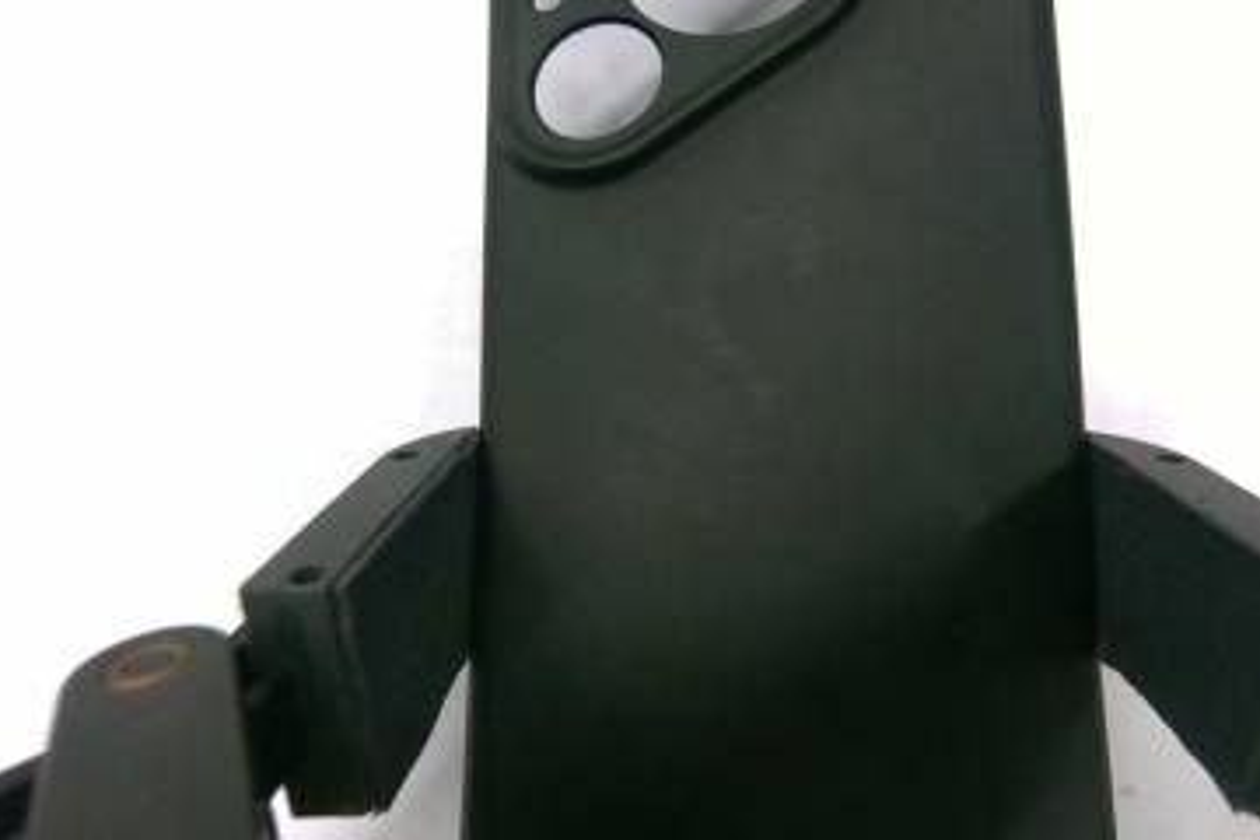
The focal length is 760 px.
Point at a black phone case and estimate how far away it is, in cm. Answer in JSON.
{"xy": [782, 621], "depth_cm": 9.0}
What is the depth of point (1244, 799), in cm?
6.8
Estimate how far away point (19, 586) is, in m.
0.114
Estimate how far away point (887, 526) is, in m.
0.091
